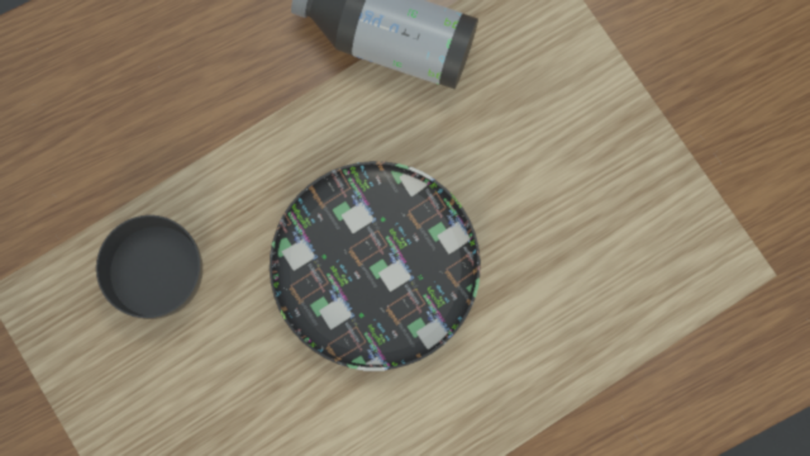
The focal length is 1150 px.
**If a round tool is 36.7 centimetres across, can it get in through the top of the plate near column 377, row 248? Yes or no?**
no

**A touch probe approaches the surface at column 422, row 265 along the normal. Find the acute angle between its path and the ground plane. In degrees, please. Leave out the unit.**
90

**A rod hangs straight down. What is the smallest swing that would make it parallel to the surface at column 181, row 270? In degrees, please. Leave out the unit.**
90

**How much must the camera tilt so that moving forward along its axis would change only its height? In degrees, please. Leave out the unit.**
10

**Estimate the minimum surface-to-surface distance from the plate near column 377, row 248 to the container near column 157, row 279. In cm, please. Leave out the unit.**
5.9

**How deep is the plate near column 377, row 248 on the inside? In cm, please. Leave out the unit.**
1.8

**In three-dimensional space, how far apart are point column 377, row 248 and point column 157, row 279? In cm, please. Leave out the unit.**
20.0

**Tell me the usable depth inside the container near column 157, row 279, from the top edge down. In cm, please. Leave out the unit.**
3.2

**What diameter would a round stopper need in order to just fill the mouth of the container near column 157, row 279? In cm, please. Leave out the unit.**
8.8

